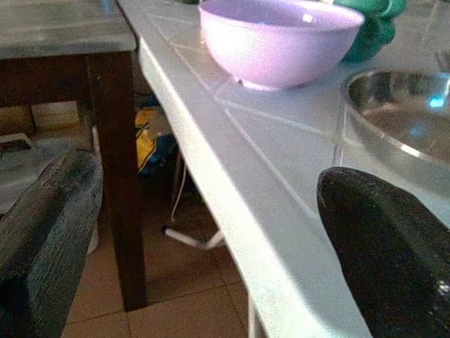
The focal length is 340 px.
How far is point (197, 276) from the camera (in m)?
0.933
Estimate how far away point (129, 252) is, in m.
0.708
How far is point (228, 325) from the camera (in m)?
0.832
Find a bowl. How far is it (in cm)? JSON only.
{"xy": [276, 37], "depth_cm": 24.5}
